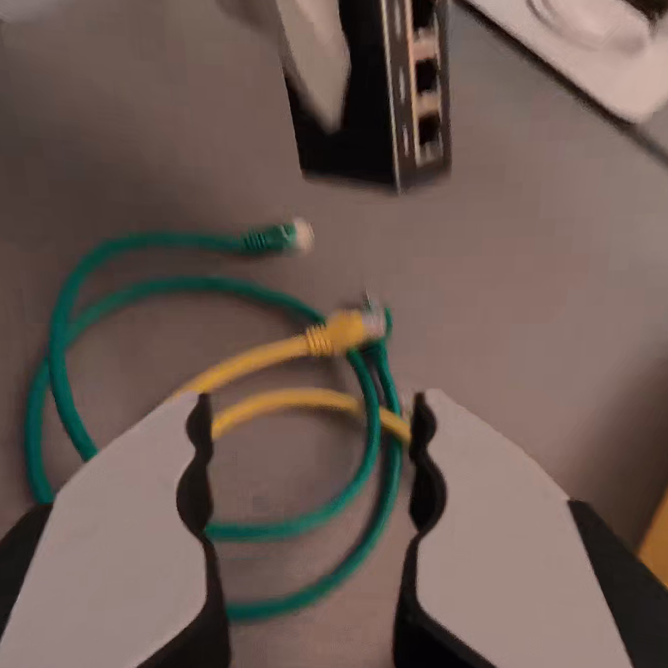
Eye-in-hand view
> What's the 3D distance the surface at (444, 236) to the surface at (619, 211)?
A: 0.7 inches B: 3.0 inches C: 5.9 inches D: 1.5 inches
C: 5.9 inches
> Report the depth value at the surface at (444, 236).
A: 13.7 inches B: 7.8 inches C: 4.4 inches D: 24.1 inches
A: 13.7 inches
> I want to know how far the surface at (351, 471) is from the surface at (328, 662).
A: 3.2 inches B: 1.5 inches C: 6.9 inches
A: 3.2 inches
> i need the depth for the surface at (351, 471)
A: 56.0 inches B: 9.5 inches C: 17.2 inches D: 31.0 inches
B: 9.5 inches
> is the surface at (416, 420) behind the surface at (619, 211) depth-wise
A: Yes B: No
B: No
